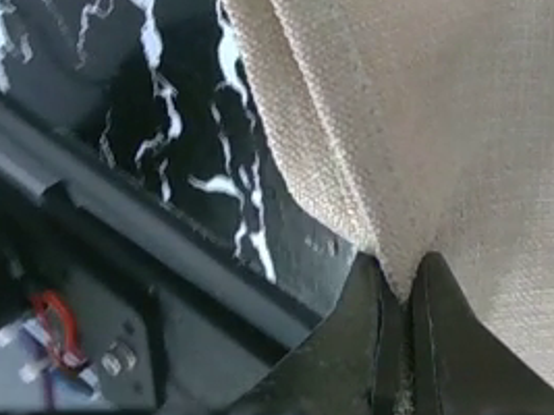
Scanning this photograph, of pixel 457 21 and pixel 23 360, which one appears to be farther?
pixel 23 360

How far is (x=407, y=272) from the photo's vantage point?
124 mm

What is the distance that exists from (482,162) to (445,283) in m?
0.029

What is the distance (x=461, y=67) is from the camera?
13.2 centimetres

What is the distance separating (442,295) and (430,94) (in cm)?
3.4

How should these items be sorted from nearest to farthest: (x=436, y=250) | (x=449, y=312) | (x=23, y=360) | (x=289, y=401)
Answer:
(x=289, y=401)
(x=449, y=312)
(x=436, y=250)
(x=23, y=360)

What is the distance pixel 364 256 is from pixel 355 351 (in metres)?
0.037

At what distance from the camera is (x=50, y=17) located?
0.273m

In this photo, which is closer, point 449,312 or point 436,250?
point 449,312

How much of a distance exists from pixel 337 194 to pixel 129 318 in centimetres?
22.2

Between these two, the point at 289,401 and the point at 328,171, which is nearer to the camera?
the point at 289,401

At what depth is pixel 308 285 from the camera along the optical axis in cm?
24.6

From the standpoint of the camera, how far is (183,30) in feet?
0.740

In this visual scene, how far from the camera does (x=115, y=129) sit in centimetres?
28.1

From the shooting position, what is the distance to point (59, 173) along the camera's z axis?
1.123 ft

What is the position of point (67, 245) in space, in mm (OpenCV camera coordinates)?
(-81, 15, 342)

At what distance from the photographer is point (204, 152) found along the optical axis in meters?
0.249

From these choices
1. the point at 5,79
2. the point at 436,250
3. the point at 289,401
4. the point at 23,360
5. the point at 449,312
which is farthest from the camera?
the point at 23,360

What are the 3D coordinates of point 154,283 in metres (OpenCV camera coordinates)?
(-0.044, 0.028, 0.318)

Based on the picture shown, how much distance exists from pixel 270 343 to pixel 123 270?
73 millimetres

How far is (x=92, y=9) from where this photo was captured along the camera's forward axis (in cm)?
25.3

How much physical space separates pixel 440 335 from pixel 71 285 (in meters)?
0.275

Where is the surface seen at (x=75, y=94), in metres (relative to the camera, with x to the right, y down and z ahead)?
(-0.067, -0.039, 0.288)
